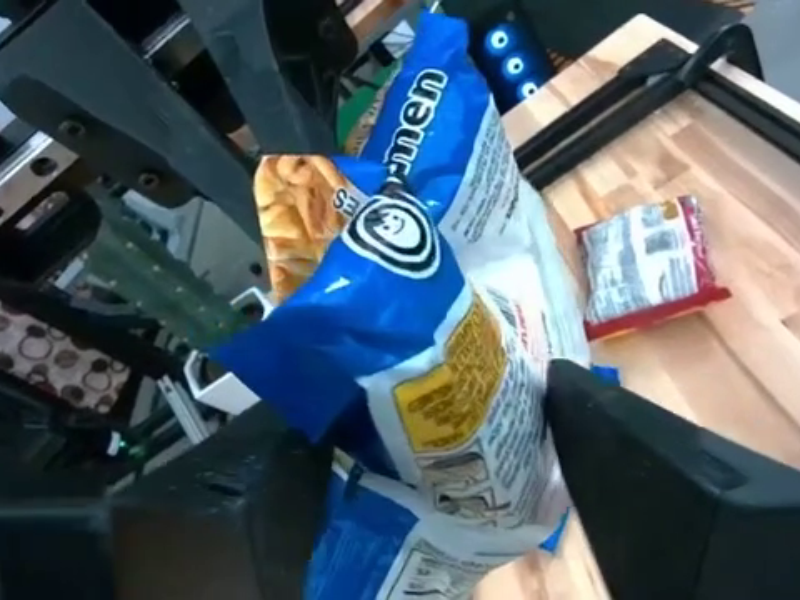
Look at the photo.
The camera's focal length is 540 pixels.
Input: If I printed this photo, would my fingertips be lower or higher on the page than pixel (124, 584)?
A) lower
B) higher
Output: B
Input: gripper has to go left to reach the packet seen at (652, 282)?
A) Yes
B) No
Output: B
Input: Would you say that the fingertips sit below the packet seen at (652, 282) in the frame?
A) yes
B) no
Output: A
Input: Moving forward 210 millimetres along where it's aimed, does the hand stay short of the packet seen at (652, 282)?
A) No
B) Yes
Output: B
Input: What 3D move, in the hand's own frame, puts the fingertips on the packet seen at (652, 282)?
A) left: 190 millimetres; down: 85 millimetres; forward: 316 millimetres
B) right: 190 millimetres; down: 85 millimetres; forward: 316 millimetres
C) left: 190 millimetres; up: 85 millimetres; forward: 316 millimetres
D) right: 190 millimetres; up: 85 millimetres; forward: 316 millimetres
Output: B
